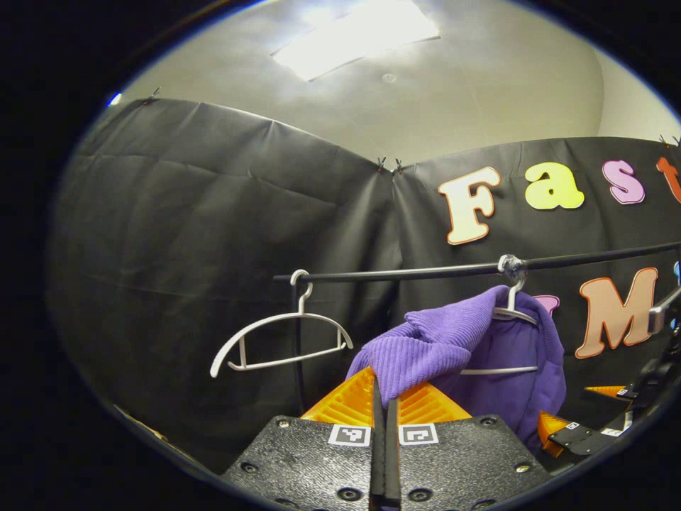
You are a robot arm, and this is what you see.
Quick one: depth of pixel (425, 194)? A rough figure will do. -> 91 cm.
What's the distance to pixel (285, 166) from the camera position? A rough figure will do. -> 70 cm.
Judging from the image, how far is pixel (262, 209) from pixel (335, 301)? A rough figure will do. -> 38 cm.
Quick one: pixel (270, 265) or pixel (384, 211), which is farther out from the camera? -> Pixel (384, 211).
